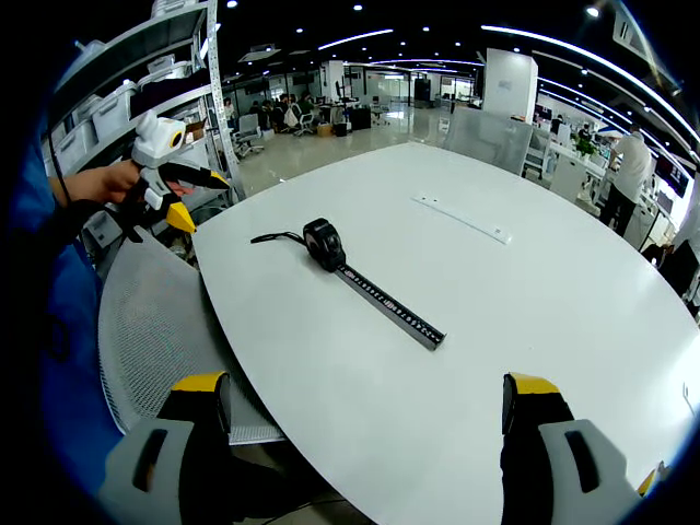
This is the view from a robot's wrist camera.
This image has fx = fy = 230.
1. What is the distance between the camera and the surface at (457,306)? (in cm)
36.4 centimetres
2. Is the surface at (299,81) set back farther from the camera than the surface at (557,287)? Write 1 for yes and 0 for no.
1
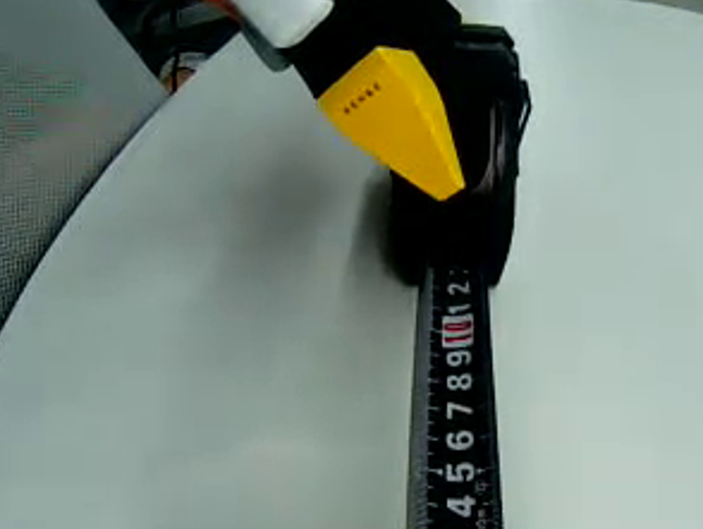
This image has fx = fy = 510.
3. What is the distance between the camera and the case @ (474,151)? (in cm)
16.3 centimetres
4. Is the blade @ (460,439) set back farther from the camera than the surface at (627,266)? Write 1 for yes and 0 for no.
0
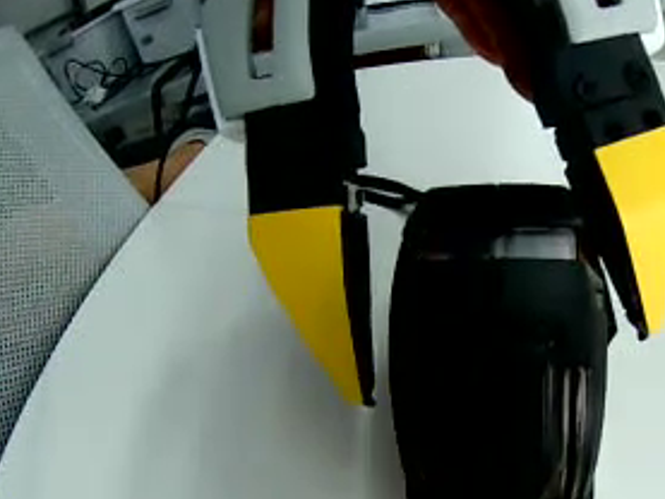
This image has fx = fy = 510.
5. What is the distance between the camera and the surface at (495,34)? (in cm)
11.2 centimetres
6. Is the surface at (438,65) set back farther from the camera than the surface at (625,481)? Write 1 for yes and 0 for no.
1
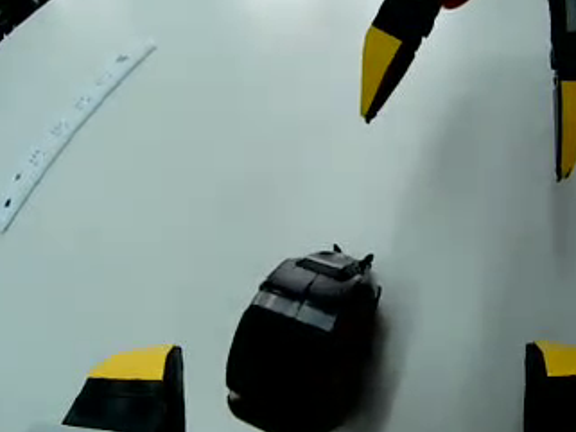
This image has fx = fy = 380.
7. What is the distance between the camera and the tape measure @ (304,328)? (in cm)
13.8 centimetres
